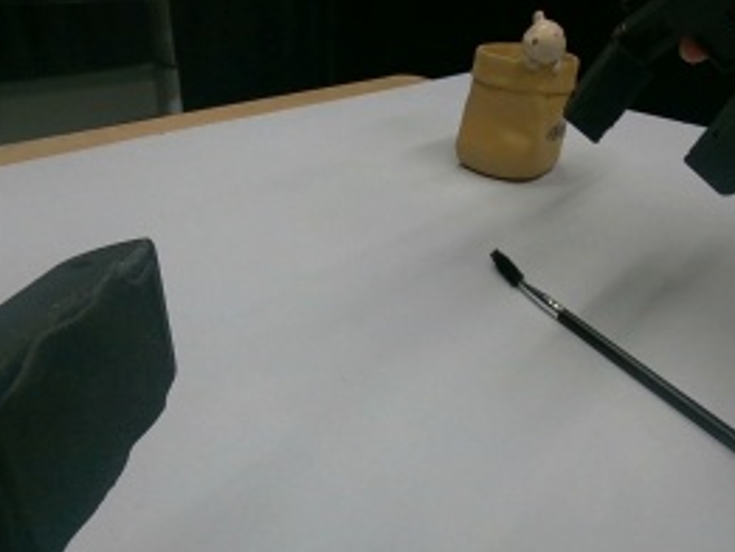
Q: Checking: how far is the cup seen at 511,116 from my camera right now in inches?
A: 15.8 inches
Q: Which has the lower depth value, the brush seen at 646,373 or the spot at pixel 212,60?
A: the brush seen at 646,373
Q: Need depth of the spot at pixel 94,49 from the camera. (in inches)
A: 67.1 inches
Q: camera to the spot at pixel 294,69 longer than camera to the spot at pixel 733,181?
A: yep
Q: Would the spot at pixel 285,277 be farther from the viewpoint than the spot at pixel 249,215?
A: nope
Q: I want to know how far the spot at pixel 468,539 is from the camera. (in inches)
A: 6.7 inches
